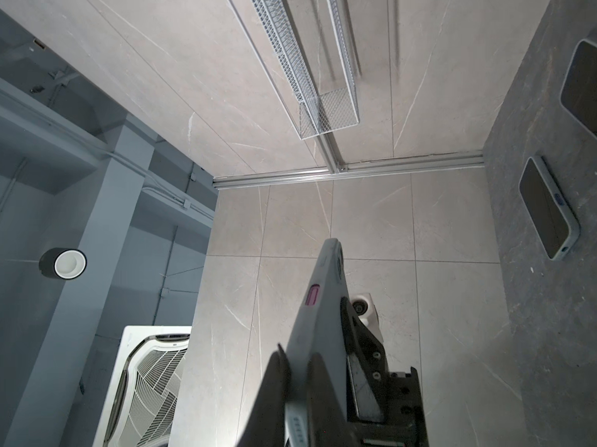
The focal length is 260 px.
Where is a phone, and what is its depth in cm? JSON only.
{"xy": [553, 218], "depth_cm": 36.7}
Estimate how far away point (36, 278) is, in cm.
185.5
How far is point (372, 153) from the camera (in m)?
0.823
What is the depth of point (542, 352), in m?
0.429
